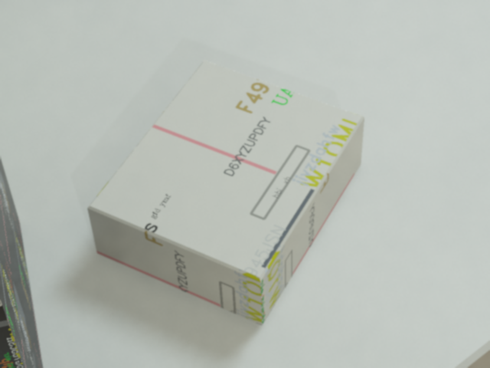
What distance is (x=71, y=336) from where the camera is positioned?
390 millimetres

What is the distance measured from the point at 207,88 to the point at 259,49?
2.41 inches

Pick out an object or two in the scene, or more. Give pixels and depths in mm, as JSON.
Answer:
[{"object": "box", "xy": [228, 189], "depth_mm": 394}]

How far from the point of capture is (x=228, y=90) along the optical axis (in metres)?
0.425

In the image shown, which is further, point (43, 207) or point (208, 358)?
point (43, 207)

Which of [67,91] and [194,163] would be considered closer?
[194,163]

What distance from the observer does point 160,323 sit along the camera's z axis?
392 millimetres

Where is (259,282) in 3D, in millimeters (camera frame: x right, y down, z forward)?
(5, 32, 370)

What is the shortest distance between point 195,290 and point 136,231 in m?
0.030

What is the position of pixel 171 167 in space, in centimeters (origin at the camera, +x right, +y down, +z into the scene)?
(-2.6, -0.6, 40.1)

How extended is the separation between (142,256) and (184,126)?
0.169 feet

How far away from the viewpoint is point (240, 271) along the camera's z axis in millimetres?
372

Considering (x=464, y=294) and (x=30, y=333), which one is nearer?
(x=30, y=333)

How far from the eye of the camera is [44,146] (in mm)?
448

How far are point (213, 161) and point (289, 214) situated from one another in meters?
0.036

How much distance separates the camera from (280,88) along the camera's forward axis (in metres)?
0.425

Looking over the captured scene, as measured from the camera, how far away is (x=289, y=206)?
388 mm

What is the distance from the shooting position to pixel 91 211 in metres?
0.392
